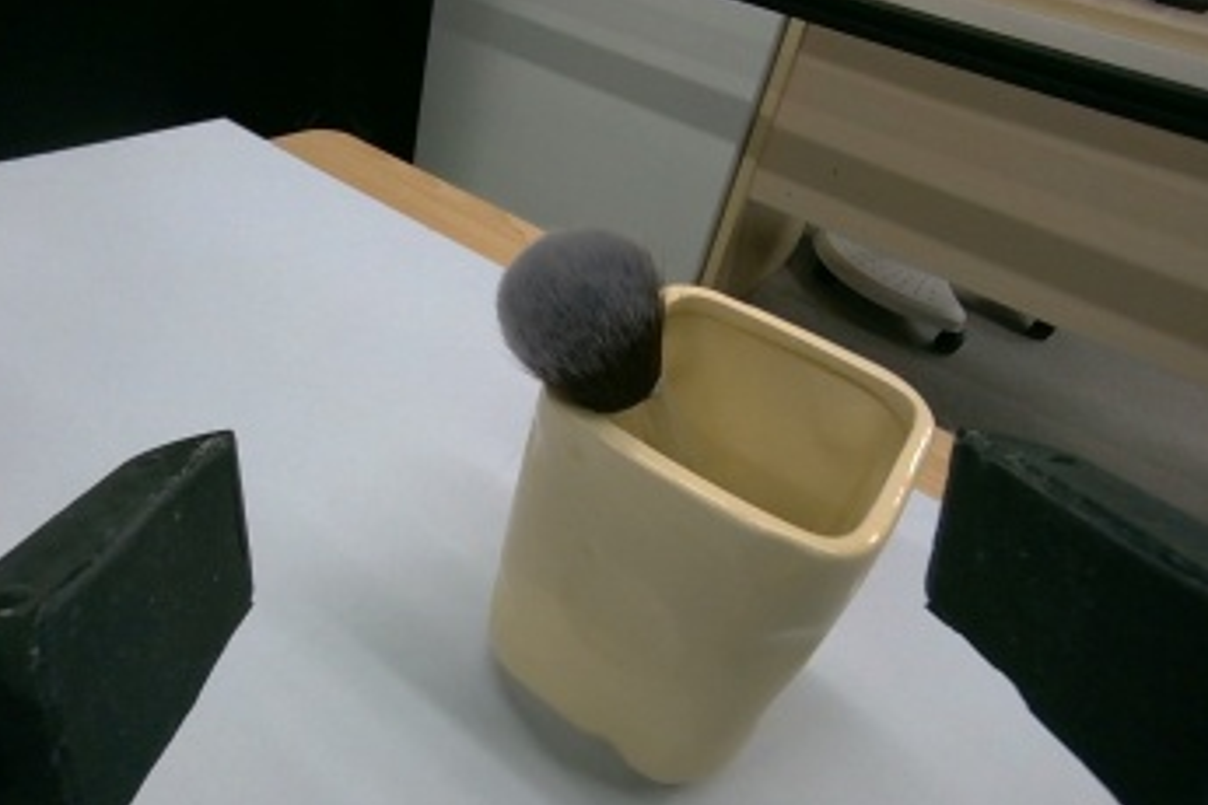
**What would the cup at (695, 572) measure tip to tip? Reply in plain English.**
In real life, the cup at (695, 572) is about 5.1 inches long.

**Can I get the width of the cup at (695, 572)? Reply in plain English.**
The real-world width of the cup at (695, 572) is close to 3.1 inches.

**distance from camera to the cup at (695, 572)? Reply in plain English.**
The camera is separated from the cup at (695, 572) by 6.4 inches.

